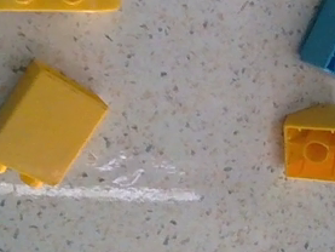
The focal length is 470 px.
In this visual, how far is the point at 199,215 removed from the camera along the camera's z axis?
0.245m

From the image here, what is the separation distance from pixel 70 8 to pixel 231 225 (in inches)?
5.93

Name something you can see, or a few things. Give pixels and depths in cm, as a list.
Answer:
- small yellow square brick (317,144): 23.6 cm

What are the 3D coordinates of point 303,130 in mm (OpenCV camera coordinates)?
(69, 2, 237)

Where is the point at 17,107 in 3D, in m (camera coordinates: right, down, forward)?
(-0.054, -0.007, 0.171)

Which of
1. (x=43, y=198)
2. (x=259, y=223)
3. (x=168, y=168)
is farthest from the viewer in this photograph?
(x=259, y=223)

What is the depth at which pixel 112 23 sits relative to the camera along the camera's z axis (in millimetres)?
190

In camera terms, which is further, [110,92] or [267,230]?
[267,230]

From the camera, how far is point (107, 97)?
0.200 meters

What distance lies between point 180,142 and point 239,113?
34mm

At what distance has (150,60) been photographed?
0.202m

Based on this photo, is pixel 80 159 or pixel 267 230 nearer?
pixel 80 159

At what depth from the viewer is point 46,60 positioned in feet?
0.605

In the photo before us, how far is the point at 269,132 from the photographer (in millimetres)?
245

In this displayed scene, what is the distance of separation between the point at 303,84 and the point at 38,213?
5.71 inches

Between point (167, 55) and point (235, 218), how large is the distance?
103 millimetres

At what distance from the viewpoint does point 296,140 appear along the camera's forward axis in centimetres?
24.0

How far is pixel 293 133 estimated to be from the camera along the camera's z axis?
23.9 cm
